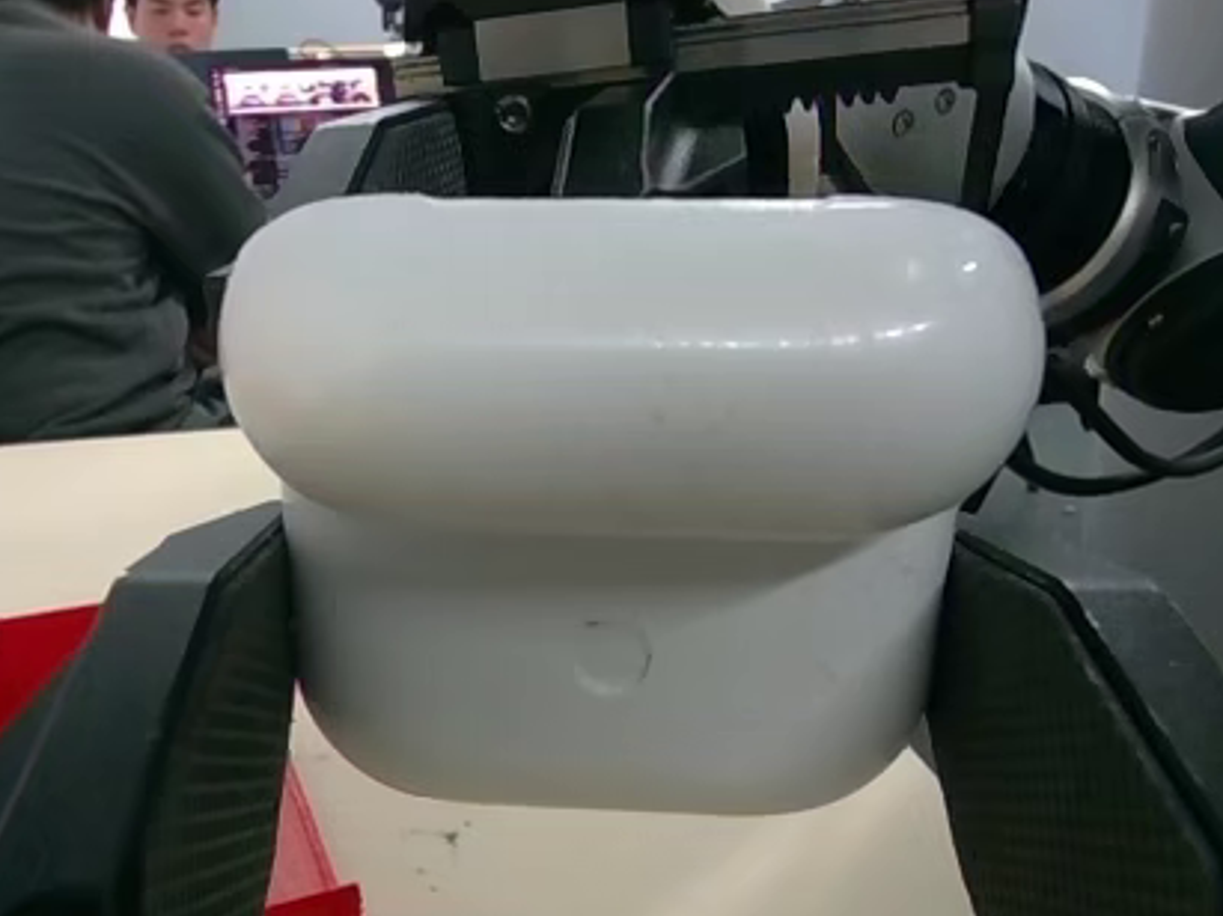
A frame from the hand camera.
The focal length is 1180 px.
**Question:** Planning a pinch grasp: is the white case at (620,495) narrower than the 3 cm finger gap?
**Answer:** no

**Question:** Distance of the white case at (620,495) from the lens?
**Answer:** Around 3.0 in.

